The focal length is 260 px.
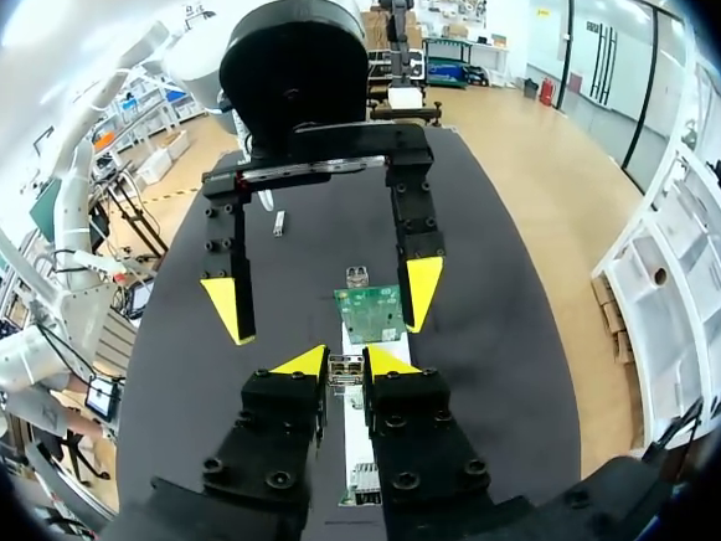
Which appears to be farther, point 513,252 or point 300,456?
point 513,252

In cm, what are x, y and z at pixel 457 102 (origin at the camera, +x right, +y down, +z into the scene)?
(113.8, -192.8, 243.6)

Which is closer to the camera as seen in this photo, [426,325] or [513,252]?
[426,325]

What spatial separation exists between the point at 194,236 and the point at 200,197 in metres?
0.14

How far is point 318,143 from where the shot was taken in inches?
5.02

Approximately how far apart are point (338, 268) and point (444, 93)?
3.33 meters

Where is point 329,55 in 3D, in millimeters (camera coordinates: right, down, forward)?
(-12, -81, 74)

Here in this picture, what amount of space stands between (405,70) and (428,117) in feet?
1.66

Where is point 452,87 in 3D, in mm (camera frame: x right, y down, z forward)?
(1270, -2465, 2773)

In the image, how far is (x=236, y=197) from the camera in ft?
0.45

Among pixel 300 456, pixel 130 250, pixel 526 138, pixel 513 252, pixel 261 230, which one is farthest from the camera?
pixel 526 138

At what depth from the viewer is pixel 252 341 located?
0.33m

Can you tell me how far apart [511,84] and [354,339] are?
15.667 ft

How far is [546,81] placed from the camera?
235.8cm

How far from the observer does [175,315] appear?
36.0cm

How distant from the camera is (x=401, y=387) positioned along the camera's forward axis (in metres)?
0.08

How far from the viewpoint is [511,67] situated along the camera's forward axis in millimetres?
2779

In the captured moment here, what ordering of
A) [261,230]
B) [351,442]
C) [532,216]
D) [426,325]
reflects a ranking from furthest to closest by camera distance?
[532,216] → [261,230] → [426,325] → [351,442]

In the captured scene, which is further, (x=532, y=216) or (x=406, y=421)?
(x=532, y=216)

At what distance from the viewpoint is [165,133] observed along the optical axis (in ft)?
10.13

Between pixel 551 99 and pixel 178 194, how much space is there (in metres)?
5.01

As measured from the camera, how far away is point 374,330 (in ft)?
0.84

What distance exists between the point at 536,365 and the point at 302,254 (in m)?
0.38
